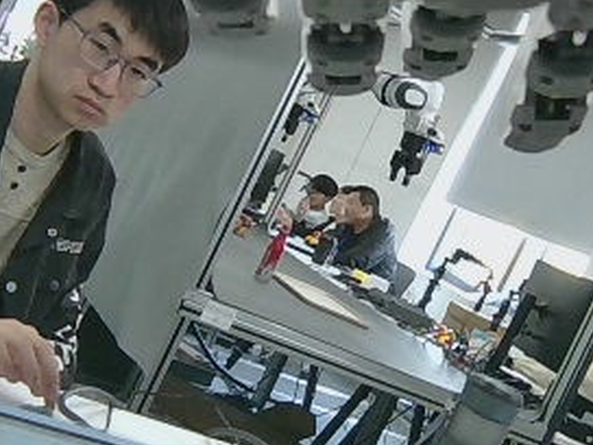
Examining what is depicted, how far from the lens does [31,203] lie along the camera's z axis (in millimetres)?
1588

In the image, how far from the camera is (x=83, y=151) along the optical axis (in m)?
1.63

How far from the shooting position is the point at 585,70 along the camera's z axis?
188mm

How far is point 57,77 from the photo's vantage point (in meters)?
1.43
